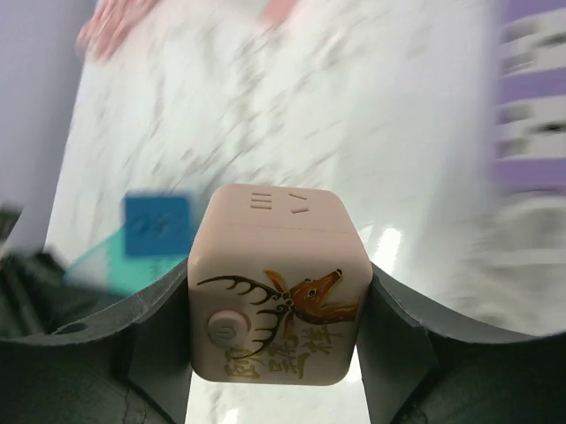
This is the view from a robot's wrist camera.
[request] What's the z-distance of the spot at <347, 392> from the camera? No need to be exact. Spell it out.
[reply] two hundred seventy-one millimetres
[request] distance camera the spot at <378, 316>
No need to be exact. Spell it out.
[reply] one hundred one millimetres
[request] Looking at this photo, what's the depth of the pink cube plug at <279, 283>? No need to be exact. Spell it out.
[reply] one hundred two millimetres
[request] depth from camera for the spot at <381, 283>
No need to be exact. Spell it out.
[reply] one hundred six millimetres
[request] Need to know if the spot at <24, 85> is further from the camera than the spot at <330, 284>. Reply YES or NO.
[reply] YES
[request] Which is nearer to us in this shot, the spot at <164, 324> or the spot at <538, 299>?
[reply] the spot at <164, 324>
